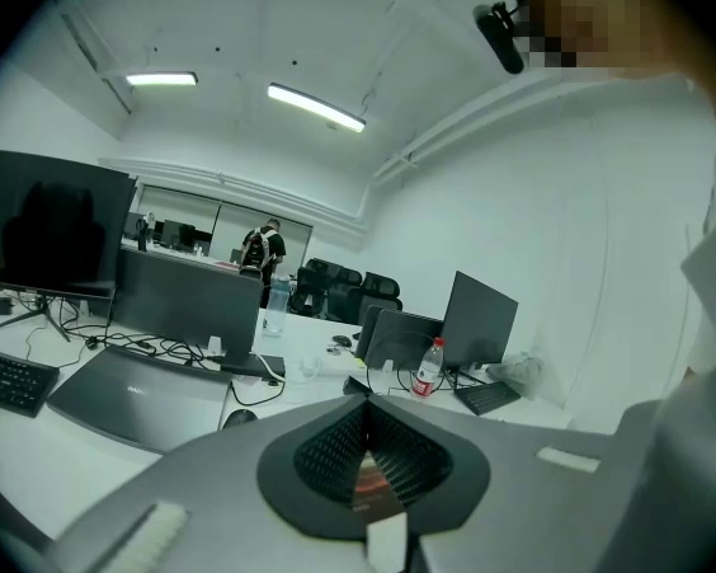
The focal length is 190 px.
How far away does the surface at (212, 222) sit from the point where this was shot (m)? 2.985 meters
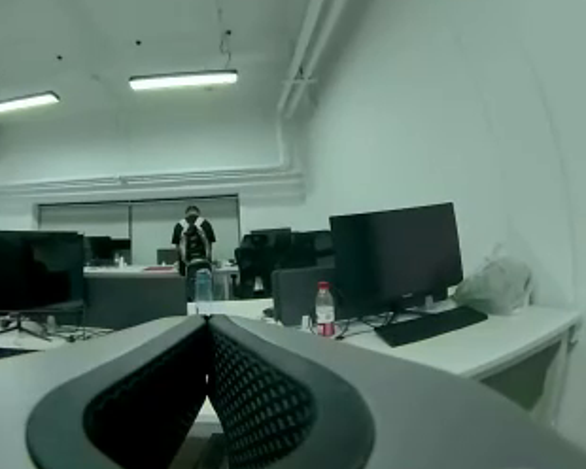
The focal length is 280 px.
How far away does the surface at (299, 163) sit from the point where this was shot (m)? 4.358 meters
